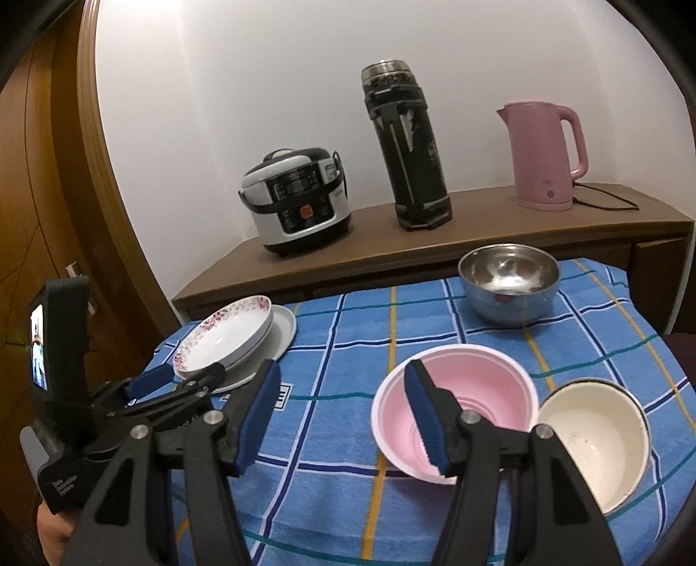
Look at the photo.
I want to know how far the surface at (458,413) is from the camera. Reply in plain English.
Depth: 3.0 inches.
Which is nearest the camera out of the surface at (181,134) and the pink bowl? Reply in plain English.
The pink bowl is closest.
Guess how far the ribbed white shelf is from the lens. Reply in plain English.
I'd need a view that shows the ribbed white shelf, and this one doesn't.
